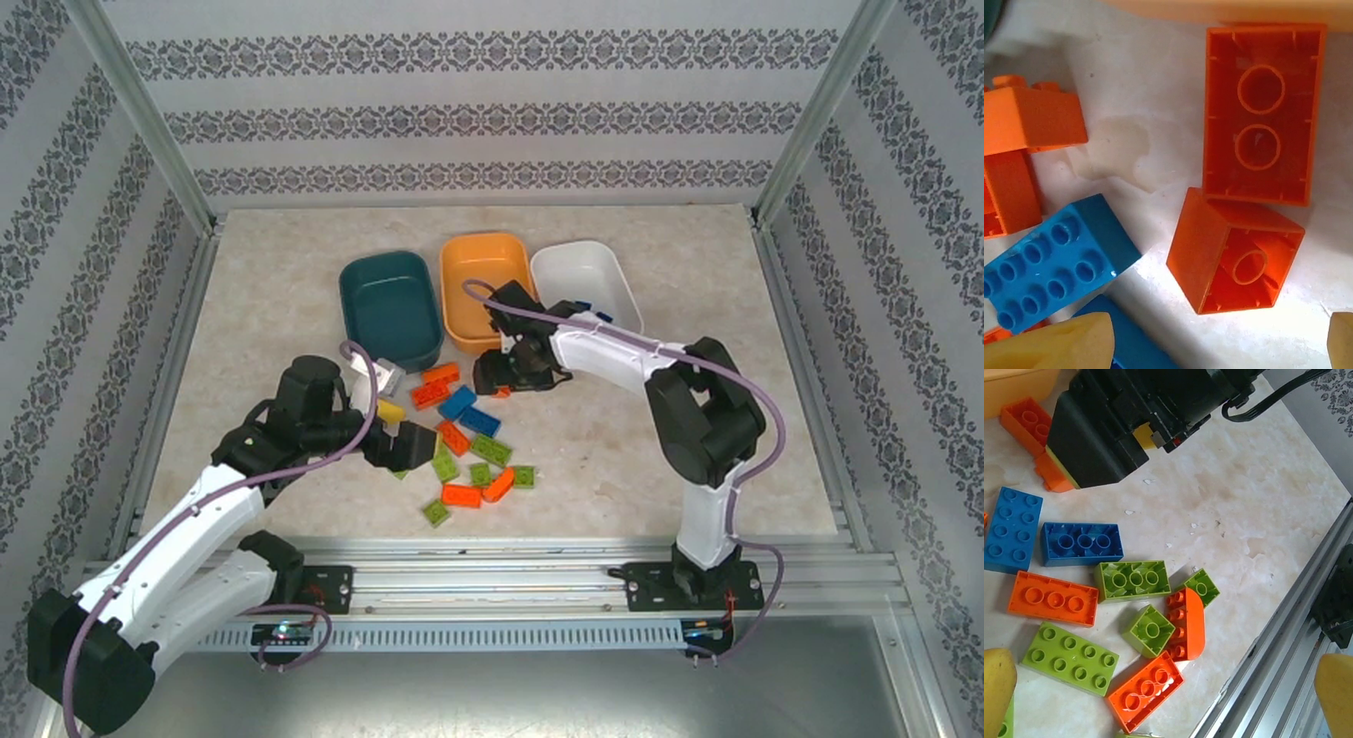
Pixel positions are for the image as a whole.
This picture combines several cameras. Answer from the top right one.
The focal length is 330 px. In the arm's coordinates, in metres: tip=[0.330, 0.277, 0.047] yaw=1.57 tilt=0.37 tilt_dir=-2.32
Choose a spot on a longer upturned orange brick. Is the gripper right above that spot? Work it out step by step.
Longer upturned orange brick: at (1262, 113)
Where the gripper would land: (1231, 307)
Gap right in the picture ~ 0.009 m
Gap up in the picture ~ 0.060 m
Picture right, in the arm's axes = (cos(yaw), sin(yaw)) = (cos(1.57), sin(1.57)) = (0.001, 1.000)
Picture up, in the arm's axes = (-sin(yaw), cos(yaw)) = (-1.000, 0.001)
Move = gap right * picture right + gap up * picture up = 0.009 * (0.001, 1.000) + 0.060 * (-1.000, 0.001) = (-0.060, 0.009) m
Goal = tip + move = (0.330, 0.277) + (-0.060, 0.009) = (0.270, 0.286) m
Distance to move = sqrt((-0.060)**2 + 0.009**2) = 0.061 m
Lined up (within 0.02 m)? 0.061 >= 0.02, so no
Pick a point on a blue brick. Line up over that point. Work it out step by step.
Blue brick: at (1055, 259)
Where the gripper would land: (1231, 307)
Gap right in the picture ~ -0.070 m
Gap up in the picture ~ 0.007 m
Picture right, in the arm's axes = (cos(yaw), sin(yaw)) = (cos(1.57), sin(1.57)) = (0.001, 1.000)
Picture up, in the arm's axes = (-sin(yaw), cos(yaw)) = (-1.000, 0.001)
Move = gap right * picture right + gap up * picture up = -0.070 * (0.001, 1.000) + 0.007 * (-1.000, 0.001) = (-0.007, -0.070) m
Goal = tip + move = (0.330, 0.277) + (-0.007, -0.070) = (0.323, 0.207) m
Distance to move = sqrt((-0.007)**2 + (-0.070)**2) = 0.070 m
Lined up already (within 0.02 m)? 0.070 >= 0.02, so no
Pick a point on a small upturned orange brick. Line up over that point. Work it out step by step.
Small upturned orange brick: at (1235, 251)
Where the gripper would land: (1231, 307)
Gap right in the picture ~ 0.002 m
Gap up in the picture ~ 0.019 m
Picture right, in the arm's axes = (cos(yaw), sin(yaw)) = (cos(1.57), sin(1.57)) = (0.001, 1.000)
Picture up, in the arm's axes = (-sin(yaw), cos(yaw)) = (-1.000, 0.001)
Move = gap right * picture right + gap up * picture up = 0.002 * (0.001, 1.000) + 0.019 * (-1.000, 0.001) = (-0.019, 0.002) m
Goal = tip + move = (0.330, 0.277) + (-0.019, 0.002) = (0.311, 0.279) m
Distance to move = sqrt((-0.019)**2 + 0.002**2) = 0.019 m
Lined up already (within 0.02 m)? 0.019 < 0.02, so yes
